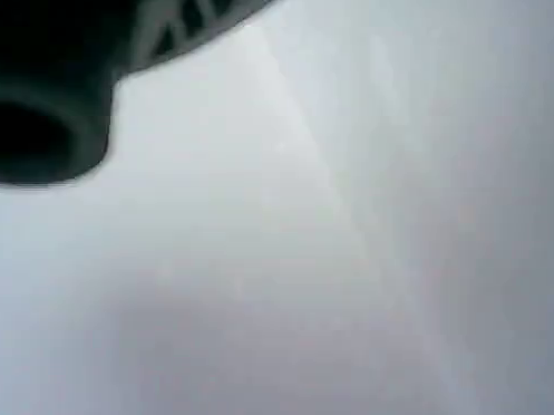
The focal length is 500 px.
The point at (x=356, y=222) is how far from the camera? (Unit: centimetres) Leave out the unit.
19.2
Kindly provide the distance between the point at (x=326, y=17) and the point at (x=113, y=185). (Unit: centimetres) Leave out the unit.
9.9
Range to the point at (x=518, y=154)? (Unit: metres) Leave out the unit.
0.181
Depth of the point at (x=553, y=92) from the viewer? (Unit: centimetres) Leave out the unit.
17.4
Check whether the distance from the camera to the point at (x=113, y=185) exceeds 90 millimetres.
yes
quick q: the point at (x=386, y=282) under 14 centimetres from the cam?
no
